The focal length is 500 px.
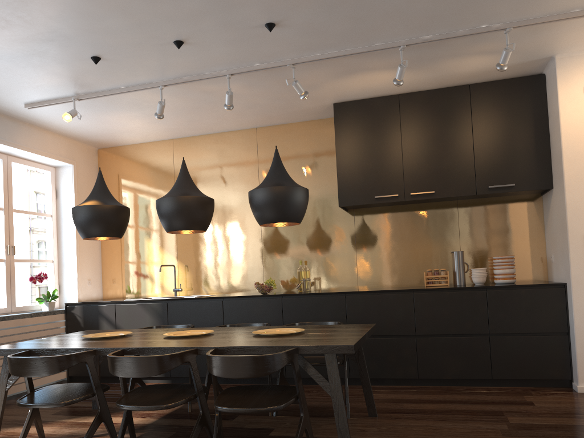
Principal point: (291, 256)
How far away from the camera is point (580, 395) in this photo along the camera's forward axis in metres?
4.01

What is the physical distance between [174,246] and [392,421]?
3514mm

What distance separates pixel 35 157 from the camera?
547cm

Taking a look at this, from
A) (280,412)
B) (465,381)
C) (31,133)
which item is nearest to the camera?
(280,412)

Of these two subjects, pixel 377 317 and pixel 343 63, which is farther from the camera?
pixel 377 317

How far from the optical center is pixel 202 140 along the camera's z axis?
5.99m

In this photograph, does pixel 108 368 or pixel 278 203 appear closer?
pixel 278 203

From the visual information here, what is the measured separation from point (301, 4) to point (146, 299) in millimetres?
3372

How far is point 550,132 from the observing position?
14.9 ft

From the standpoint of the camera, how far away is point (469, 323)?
14.7 ft

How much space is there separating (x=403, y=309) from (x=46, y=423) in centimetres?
314

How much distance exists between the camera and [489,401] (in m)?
3.96

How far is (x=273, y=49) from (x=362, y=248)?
93.2 inches

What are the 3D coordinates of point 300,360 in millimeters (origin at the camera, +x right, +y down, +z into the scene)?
(47, 582, 2843)

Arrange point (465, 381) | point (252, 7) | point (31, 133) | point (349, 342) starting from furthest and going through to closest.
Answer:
point (31, 133)
point (465, 381)
point (252, 7)
point (349, 342)

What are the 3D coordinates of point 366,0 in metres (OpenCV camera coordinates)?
(0.47, -1.63, 3.21)

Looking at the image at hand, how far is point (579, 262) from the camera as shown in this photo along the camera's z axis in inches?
162

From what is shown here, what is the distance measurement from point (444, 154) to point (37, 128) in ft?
13.9

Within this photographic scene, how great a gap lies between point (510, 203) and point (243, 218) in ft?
9.38

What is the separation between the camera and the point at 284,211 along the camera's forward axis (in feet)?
10.7

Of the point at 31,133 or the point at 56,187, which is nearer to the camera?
the point at 31,133

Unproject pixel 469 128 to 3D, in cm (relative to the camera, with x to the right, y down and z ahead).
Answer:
(166, -121, 473)

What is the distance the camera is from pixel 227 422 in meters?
3.73
